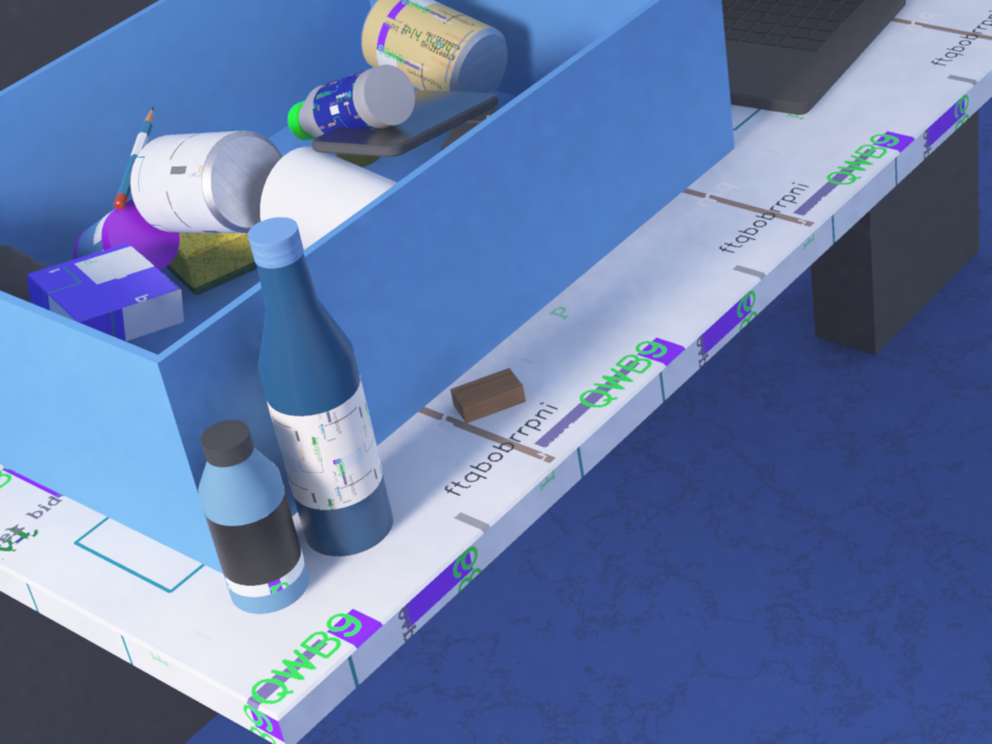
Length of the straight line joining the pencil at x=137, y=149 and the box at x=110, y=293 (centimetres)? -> Straight line: 16 centimetres.
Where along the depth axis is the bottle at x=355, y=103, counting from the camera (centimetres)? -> Close to 138 centimetres.
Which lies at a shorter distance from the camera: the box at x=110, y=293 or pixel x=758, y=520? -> Going with the box at x=110, y=293.
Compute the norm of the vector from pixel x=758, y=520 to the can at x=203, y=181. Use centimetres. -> 135 centimetres
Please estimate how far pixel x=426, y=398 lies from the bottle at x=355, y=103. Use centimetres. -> My estimate is 22 centimetres.
